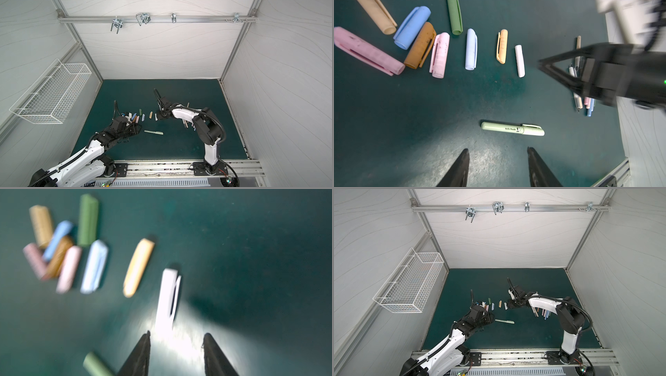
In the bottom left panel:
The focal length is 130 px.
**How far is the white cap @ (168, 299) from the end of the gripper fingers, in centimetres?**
Approximately 4.0 centimeters

